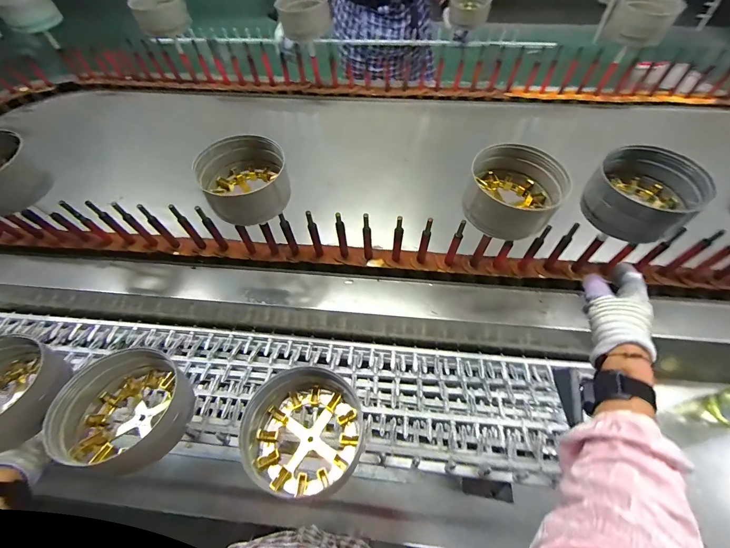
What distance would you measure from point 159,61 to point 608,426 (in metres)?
1.428

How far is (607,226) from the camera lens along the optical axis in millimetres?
486

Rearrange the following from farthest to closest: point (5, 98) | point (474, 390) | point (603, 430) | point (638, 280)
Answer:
point (5, 98) > point (474, 390) > point (638, 280) > point (603, 430)

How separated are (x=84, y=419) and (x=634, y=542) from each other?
604 millimetres

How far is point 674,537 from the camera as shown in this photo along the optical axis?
0.868 feet

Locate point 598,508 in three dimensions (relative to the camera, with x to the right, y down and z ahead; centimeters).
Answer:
(21.5, 21.6, 29.4)

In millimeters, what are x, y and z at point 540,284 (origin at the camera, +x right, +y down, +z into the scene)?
(358, 22, 648)

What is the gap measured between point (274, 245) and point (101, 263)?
0.425 m

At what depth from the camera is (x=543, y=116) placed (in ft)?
3.202

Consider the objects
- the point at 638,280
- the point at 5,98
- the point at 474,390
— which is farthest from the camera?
the point at 5,98

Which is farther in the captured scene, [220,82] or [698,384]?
[220,82]

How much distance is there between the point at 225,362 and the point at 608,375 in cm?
69.5

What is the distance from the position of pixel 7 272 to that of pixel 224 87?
0.778 m

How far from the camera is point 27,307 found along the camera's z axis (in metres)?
0.803

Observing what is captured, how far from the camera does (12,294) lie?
78.6 cm

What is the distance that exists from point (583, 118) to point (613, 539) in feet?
3.570

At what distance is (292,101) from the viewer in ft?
3.482

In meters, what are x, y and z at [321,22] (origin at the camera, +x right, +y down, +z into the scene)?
(-0.118, -0.675, 0.856)

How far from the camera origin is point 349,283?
2.193ft

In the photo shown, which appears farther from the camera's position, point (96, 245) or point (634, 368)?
point (96, 245)

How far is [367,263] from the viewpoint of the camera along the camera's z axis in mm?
657

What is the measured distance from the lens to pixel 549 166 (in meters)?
0.456

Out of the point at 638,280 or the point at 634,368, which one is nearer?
the point at 634,368
